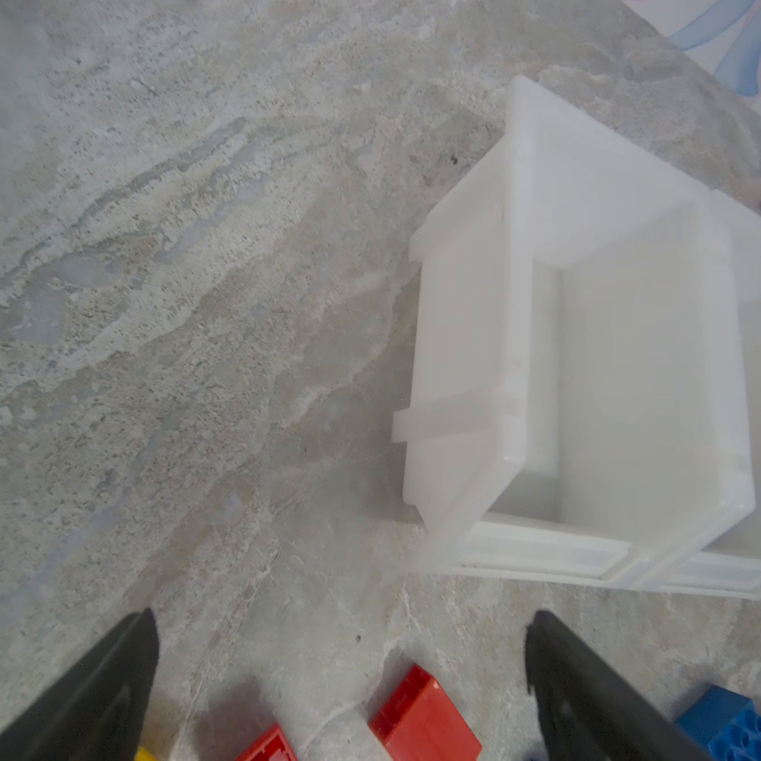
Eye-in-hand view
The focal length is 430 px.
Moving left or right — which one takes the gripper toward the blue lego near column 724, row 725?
right

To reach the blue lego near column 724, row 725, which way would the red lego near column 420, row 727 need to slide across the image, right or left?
right

